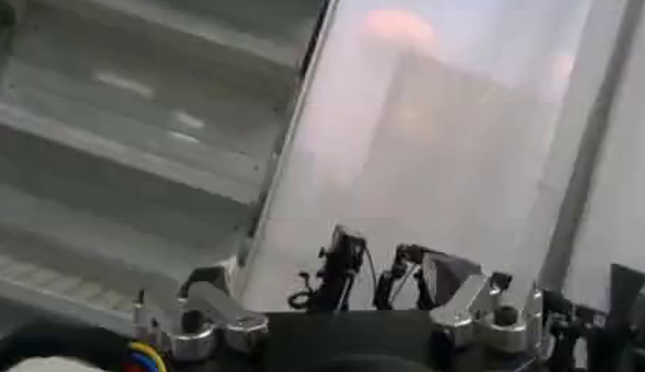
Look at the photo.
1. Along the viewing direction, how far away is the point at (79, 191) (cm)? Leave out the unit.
142.6
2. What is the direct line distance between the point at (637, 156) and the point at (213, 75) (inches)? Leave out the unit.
63.0
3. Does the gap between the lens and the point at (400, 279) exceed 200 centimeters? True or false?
false
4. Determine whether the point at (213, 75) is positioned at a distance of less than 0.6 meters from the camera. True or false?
false
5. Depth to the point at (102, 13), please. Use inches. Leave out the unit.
49.0
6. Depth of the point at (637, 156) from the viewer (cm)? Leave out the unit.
181.3
